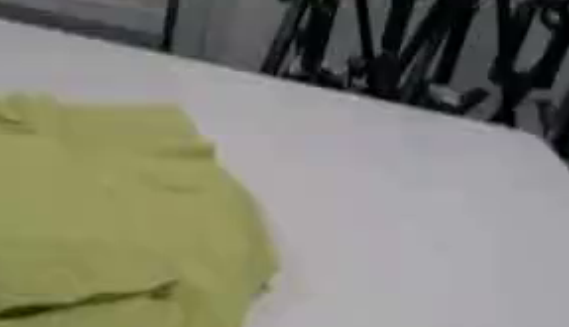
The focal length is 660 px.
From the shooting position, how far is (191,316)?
13.18 inches

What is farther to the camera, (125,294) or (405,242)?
(405,242)

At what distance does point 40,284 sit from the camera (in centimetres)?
32.2

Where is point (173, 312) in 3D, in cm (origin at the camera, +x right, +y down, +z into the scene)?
(-5.8, 7.8, 33.4)

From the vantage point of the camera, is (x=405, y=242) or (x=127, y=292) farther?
(x=405, y=242)

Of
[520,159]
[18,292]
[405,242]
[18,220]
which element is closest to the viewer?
[18,292]

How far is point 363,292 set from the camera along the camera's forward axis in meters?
0.401

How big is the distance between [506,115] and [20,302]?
1.262m

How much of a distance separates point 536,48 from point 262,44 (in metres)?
0.606

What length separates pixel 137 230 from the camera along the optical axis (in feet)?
1.303

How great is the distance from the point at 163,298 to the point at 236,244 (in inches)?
2.97

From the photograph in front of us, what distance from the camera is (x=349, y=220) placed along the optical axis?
483 mm

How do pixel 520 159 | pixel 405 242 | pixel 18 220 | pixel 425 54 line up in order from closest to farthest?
1. pixel 18 220
2. pixel 405 242
3. pixel 520 159
4. pixel 425 54

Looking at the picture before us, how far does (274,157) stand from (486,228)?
0.568 feet

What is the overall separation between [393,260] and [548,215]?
0.650 feet

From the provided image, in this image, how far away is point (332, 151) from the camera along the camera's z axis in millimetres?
594

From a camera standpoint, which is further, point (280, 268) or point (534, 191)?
point (534, 191)

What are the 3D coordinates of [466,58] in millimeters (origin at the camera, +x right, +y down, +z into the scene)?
(358, -206, 1412)

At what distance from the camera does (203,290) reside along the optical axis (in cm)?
35.4

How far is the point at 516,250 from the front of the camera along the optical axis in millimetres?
502

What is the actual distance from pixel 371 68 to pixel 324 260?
0.943 meters

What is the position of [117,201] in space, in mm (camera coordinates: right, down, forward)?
(-110, 25, 422)

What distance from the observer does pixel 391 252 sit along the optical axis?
45.4 centimetres
